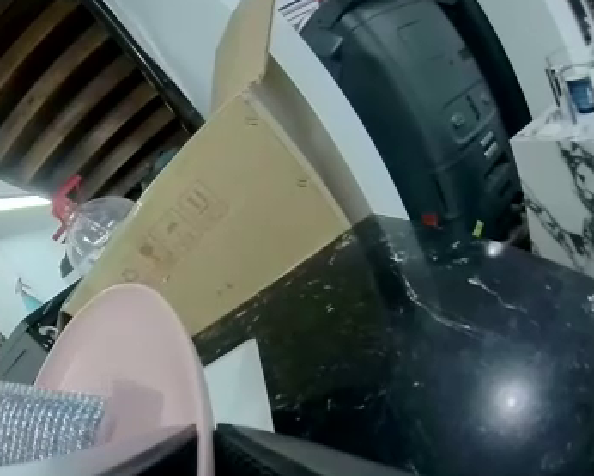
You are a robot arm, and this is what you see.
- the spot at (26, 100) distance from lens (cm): 104.2
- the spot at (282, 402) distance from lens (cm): 21.9
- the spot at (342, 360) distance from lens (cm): 23.7
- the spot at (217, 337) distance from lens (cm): 40.9
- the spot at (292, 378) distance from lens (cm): 24.3
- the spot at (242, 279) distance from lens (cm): 46.0
